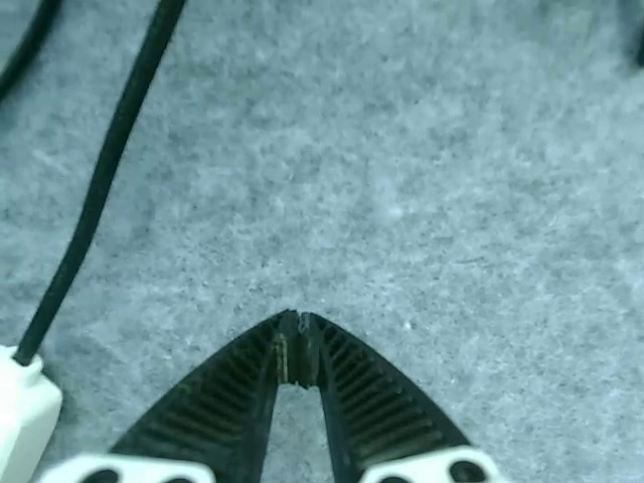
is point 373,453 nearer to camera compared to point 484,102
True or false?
True
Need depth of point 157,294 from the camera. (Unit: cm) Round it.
~14 cm
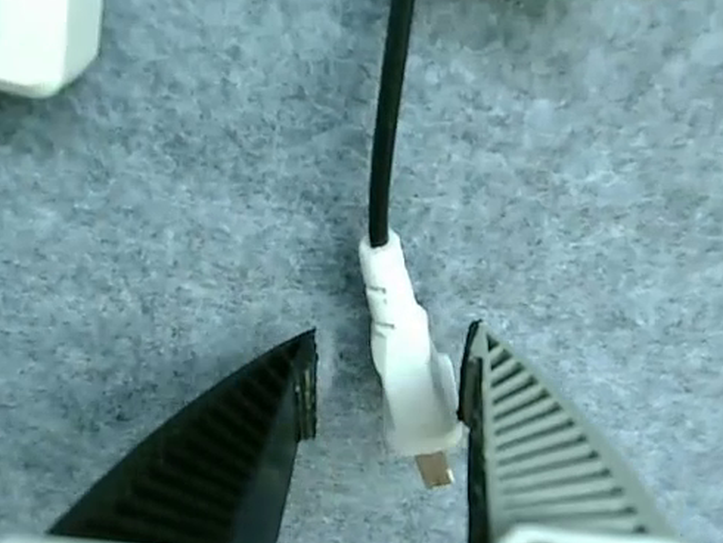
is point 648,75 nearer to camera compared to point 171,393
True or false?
True
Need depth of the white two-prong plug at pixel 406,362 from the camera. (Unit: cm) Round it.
~12 cm
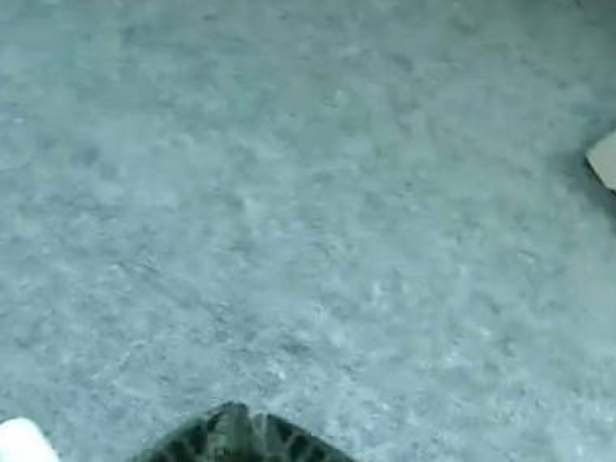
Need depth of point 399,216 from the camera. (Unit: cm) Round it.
~32 cm
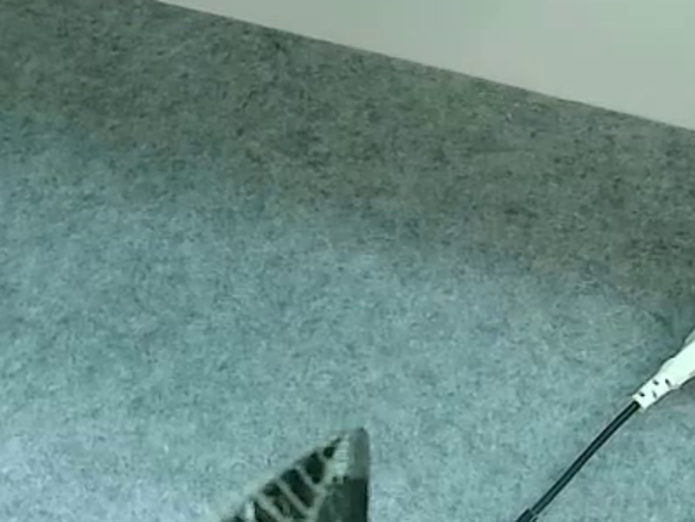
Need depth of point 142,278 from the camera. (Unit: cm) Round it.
~36 cm
